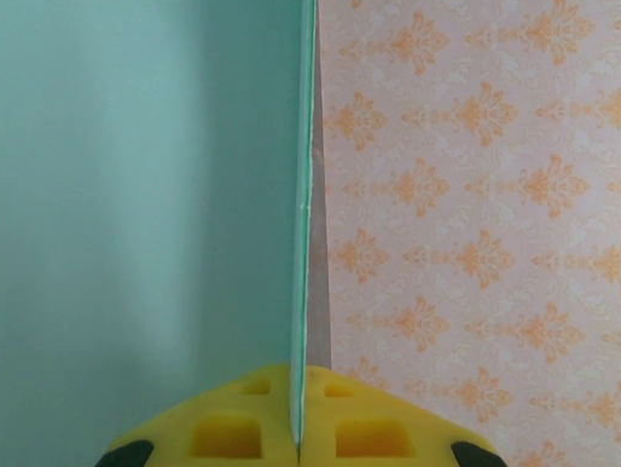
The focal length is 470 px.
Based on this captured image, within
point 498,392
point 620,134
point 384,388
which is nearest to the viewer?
point 620,134

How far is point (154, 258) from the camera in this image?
0.400 feet

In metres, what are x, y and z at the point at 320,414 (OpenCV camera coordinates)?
(0.002, 0.027, 0.073)

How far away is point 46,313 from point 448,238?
416mm

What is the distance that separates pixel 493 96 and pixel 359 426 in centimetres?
44.0

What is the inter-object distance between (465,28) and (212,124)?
402 millimetres

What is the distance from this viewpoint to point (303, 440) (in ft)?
0.217

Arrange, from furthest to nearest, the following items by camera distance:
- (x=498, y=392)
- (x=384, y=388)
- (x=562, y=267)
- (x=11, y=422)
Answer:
(x=384, y=388) > (x=498, y=392) > (x=562, y=267) > (x=11, y=422)

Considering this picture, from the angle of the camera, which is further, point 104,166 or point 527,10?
point 527,10

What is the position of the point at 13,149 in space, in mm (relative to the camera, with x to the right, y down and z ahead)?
(-83, -23, 128)

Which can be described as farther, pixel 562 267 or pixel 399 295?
pixel 399 295

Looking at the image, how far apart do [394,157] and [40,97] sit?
39.1 centimetres

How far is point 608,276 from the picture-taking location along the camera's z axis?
446 mm

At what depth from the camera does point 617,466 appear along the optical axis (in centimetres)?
47.2

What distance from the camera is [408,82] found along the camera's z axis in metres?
0.467

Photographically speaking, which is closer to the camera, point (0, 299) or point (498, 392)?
point (0, 299)

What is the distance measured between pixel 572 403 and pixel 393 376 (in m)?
0.175

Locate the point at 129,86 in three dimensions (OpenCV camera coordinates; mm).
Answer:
(-51, -41, 129)

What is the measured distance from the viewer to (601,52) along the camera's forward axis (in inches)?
16.42

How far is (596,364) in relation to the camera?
0.462 m

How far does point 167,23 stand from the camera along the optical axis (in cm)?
12.9

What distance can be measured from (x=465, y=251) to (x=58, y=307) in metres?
0.420

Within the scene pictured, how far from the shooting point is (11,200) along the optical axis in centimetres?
12.6
